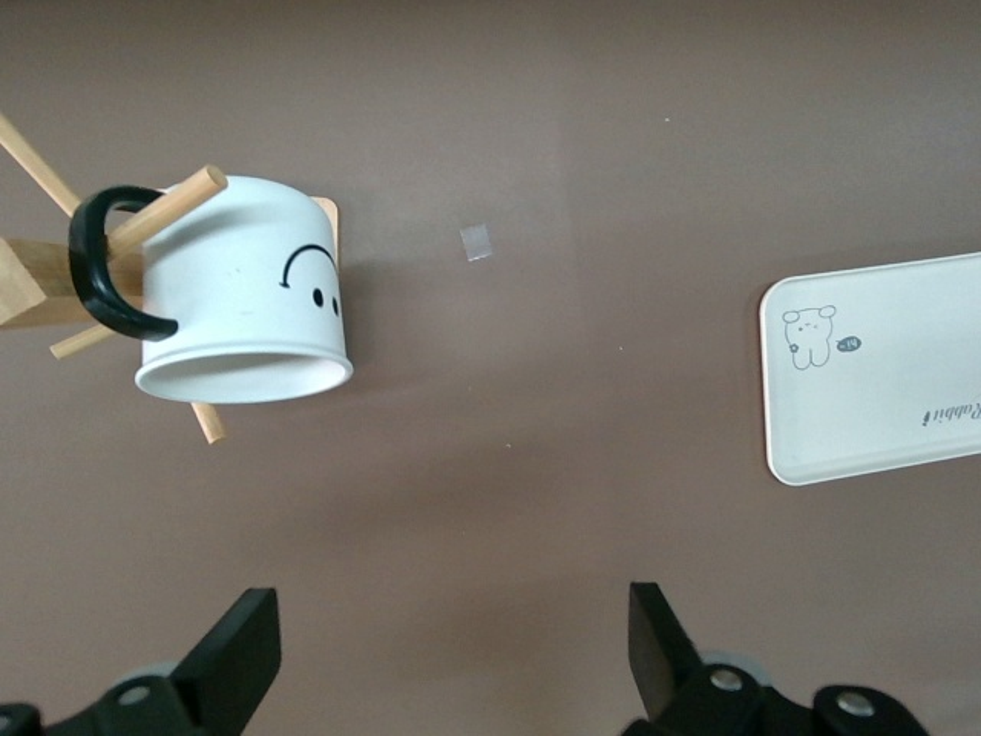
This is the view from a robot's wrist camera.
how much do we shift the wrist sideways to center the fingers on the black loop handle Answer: Measured sideways from the fingers, the position of the black loop handle is 13.4 cm to the left.
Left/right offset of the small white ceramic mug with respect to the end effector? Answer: The lateral shift required before the jaws line up with the small white ceramic mug is 9.8 cm to the left.
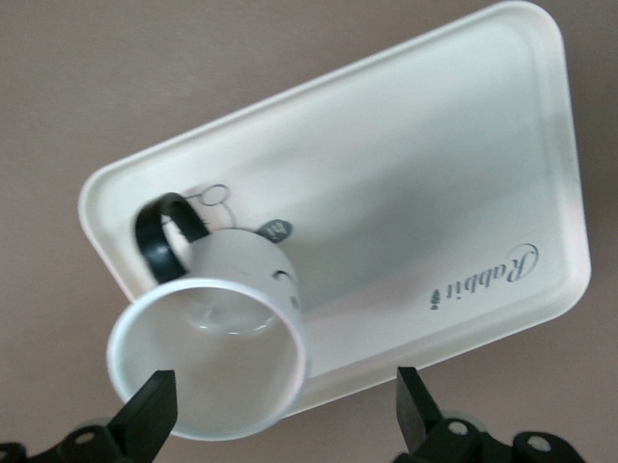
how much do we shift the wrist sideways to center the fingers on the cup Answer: Measured sideways from the fingers, the position of the cup is 5.7 cm to the left.
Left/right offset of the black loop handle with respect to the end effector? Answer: The lateral shift required before the jaws line up with the black loop handle is 5.8 cm to the left.
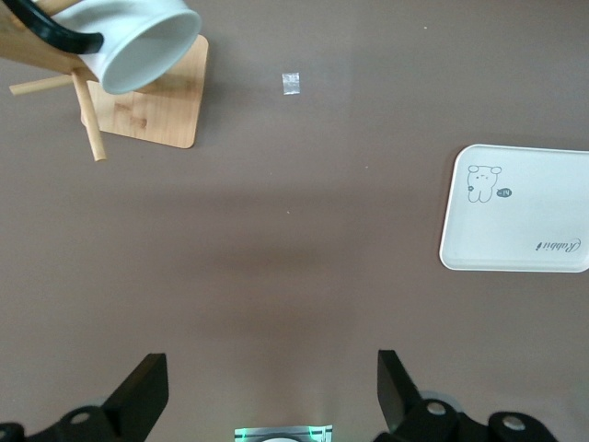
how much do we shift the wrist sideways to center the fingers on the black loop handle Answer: Measured sideways from the fingers, the position of the black loop handle is 13.1 cm to the left.
